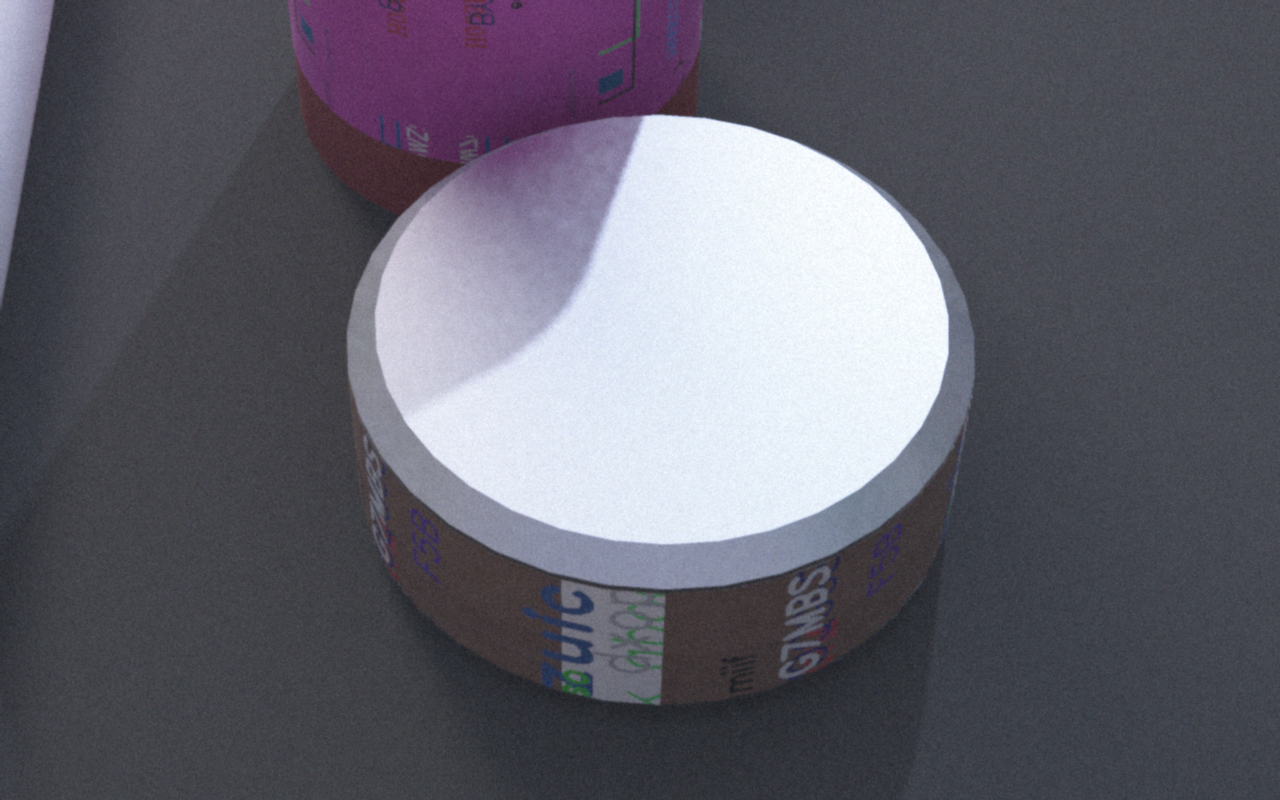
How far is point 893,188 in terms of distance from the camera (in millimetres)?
409

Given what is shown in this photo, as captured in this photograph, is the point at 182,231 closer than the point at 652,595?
No

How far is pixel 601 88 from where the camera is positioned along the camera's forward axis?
38.3 centimetres

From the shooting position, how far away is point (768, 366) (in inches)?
13.29

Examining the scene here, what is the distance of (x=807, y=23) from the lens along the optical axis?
0.43 metres

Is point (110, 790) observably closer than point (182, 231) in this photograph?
Yes

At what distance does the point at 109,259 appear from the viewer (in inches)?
15.56

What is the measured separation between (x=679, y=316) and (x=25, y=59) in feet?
0.40

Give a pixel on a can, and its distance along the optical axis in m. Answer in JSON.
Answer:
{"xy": [658, 408], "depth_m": 0.333}

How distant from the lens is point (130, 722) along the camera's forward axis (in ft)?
1.12

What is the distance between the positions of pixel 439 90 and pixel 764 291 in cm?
6.5

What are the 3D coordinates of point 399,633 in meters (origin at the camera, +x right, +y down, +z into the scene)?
(-0.033, 0.032, 0.351)

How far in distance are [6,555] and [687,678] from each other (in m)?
0.10

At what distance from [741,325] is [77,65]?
0.464 feet

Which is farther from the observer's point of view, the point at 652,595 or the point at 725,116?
the point at 725,116

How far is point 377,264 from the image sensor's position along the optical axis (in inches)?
13.81

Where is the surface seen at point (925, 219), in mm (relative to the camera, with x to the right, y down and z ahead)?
(45, -29, 404)

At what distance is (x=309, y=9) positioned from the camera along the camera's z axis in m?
0.38
